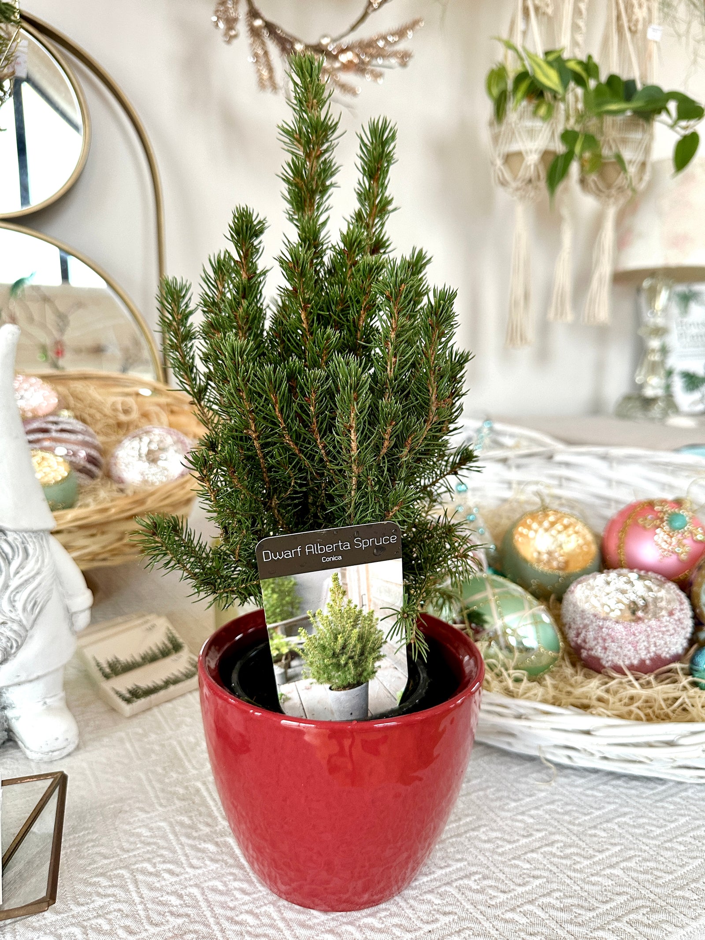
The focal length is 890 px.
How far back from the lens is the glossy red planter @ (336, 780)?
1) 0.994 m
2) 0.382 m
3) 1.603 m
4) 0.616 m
2) 0.382 m
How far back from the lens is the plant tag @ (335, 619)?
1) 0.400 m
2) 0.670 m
1) 0.400 m
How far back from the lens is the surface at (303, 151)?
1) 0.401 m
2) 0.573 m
1) 0.401 m
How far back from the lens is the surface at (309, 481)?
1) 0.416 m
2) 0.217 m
1) 0.416 m
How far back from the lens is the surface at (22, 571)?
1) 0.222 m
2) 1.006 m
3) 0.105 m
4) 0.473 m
4) 0.473 m
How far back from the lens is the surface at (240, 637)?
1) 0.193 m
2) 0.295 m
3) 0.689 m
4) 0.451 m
4) 0.451 m
